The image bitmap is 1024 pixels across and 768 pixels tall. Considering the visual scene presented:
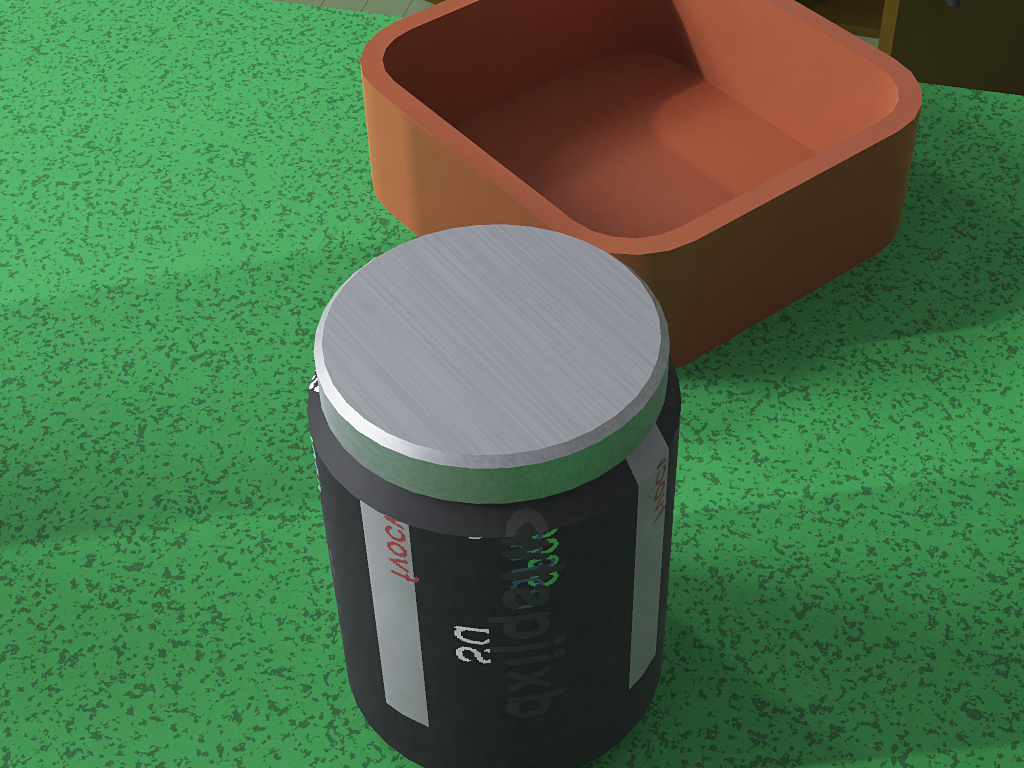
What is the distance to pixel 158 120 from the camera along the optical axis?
25.18 inches

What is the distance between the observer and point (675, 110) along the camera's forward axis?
63.2 cm

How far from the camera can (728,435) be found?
20.18 inches

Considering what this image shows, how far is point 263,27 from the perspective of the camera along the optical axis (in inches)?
26.99

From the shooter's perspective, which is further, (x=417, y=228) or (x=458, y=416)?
(x=417, y=228)

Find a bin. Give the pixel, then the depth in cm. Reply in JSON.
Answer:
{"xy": [650, 141], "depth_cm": 61.8}

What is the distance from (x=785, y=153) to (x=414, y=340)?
0.933ft

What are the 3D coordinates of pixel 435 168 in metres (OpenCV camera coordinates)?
(-0.026, -0.072, 0.550)

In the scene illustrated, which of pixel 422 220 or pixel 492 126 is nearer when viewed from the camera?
pixel 422 220

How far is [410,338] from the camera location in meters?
0.366

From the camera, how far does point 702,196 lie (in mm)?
593

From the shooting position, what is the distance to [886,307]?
553 millimetres

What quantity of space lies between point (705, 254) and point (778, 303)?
5.4 centimetres

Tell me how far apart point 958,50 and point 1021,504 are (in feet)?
3.237

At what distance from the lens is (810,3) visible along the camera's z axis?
70.44 inches

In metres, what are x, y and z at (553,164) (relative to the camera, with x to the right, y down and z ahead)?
(0.015, -0.081, 0.609)

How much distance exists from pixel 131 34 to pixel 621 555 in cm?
40.6

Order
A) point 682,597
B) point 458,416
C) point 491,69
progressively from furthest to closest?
point 491,69, point 682,597, point 458,416
